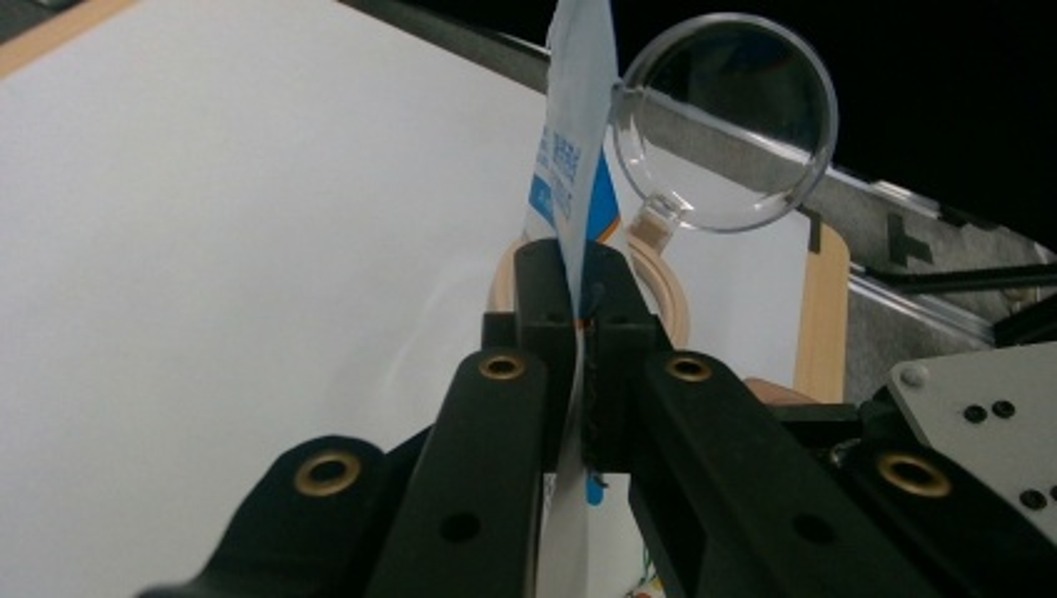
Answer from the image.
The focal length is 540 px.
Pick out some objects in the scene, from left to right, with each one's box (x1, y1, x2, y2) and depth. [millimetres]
1. beige tape roll: [489, 234, 691, 349]; 229 mm
2. clear plastic round lid: [611, 12, 838, 232]; 225 mm

